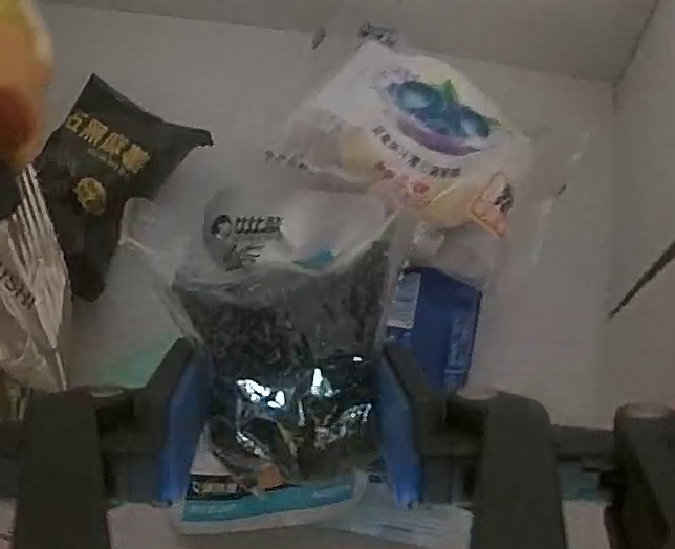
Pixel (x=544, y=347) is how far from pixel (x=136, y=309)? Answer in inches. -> About 5.5 in
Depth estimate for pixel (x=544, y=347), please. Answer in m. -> About 0.259 m
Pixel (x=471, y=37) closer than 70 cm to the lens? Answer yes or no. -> Yes
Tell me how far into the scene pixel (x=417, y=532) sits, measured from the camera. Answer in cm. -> About 22.9 cm
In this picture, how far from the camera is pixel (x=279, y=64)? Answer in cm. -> About 29.7 cm
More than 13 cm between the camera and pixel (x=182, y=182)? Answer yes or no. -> Yes
